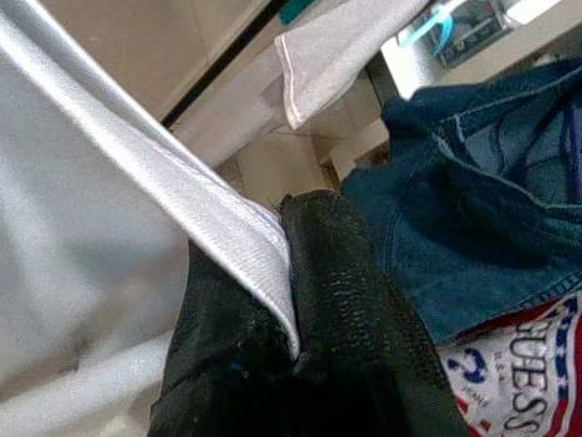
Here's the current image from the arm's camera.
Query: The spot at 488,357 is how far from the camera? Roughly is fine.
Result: Roughly 58cm.
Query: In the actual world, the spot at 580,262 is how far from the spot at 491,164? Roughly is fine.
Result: Looks like 18cm.
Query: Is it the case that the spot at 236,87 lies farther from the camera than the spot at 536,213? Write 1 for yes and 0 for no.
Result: 1
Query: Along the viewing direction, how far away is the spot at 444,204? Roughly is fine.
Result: That's 57cm.
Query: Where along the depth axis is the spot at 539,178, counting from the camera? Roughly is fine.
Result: 54cm from the camera.
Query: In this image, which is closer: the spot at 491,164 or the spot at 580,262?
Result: Going with the spot at 580,262.
